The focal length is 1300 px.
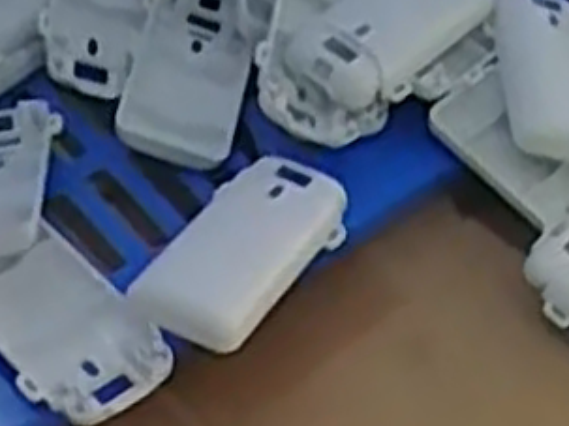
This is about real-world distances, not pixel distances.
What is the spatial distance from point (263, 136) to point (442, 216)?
0.078 m

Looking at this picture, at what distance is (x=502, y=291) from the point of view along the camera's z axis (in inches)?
19.50

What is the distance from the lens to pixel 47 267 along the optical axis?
0.478m

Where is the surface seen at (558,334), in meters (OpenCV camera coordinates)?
(0.103, 0.046, 0.481)

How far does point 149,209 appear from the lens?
53.9cm

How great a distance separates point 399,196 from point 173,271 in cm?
10.3

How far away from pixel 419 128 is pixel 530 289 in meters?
0.082

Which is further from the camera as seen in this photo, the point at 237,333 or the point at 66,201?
the point at 66,201

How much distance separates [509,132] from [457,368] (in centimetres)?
10.2

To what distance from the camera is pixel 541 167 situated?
517mm

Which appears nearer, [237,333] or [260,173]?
[237,333]

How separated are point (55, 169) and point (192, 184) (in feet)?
0.175

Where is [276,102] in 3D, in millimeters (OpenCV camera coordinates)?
(-3, -42, 496)

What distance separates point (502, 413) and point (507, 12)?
0.177 meters

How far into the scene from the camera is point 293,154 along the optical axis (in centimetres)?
51.6

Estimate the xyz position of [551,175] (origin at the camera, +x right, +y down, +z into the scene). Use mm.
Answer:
(107, -15, 516)

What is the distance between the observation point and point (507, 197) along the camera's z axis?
515 millimetres

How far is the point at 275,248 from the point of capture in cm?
47.3

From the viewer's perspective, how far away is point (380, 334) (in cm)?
49.5

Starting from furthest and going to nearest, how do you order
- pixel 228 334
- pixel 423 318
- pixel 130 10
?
pixel 130 10 > pixel 423 318 > pixel 228 334

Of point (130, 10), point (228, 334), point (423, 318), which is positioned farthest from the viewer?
point (130, 10)

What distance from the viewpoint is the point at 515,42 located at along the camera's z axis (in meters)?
0.540
